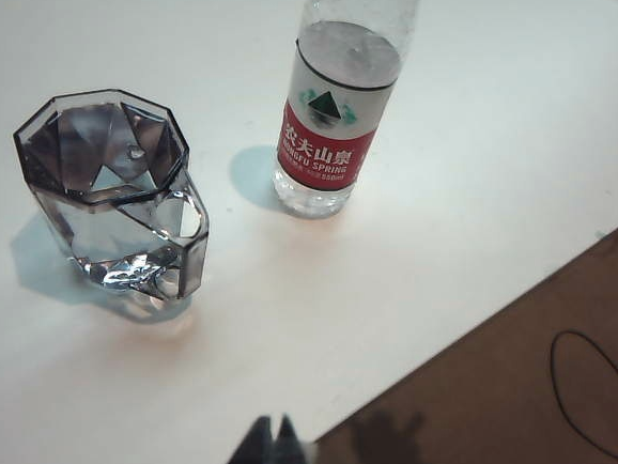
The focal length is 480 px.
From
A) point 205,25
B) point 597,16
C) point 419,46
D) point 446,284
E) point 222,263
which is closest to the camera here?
point 222,263

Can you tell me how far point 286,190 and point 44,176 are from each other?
0.165m

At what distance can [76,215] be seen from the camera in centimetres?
23.6

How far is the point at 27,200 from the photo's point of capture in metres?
0.338

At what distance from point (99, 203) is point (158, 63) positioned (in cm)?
26.2

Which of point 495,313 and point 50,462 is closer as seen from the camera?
point 50,462

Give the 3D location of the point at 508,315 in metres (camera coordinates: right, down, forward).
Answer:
(0.149, 0.063, 0.359)

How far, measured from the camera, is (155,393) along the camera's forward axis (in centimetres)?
28.0

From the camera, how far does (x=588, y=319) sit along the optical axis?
37.2 centimetres

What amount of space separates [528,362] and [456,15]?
451 millimetres

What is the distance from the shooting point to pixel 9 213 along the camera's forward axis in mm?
329

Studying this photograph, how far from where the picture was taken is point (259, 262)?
0.344m

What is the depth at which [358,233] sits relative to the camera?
1.234 ft

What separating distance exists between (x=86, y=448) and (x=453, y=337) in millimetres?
238

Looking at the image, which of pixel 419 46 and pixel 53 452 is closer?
pixel 53 452

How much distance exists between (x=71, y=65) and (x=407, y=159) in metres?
0.300

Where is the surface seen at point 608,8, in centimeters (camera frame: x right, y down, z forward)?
(44.7, -33.4, 71.9)

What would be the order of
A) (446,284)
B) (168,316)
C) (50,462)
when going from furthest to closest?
(446,284) → (168,316) → (50,462)

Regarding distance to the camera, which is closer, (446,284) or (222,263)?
(222,263)

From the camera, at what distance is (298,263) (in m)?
0.350

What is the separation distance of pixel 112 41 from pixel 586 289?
18.17 inches

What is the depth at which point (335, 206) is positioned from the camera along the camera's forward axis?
37.2 centimetres

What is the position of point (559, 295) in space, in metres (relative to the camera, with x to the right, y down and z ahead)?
(0.198, 0.050, 0.380)
